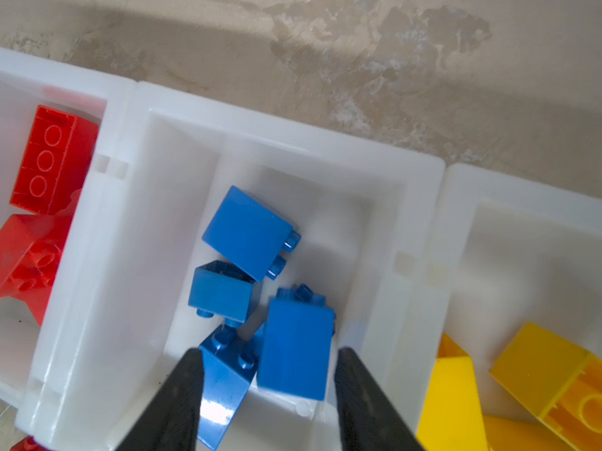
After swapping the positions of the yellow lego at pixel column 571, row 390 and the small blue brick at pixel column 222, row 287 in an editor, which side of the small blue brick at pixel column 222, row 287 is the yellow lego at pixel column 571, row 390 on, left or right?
left
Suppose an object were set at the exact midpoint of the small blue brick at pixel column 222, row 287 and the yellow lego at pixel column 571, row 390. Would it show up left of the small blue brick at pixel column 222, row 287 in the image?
no
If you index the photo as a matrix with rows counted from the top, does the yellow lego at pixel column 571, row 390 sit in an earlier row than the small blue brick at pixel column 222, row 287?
no
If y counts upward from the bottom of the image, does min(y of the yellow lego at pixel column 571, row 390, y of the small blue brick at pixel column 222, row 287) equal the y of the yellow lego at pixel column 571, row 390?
yes
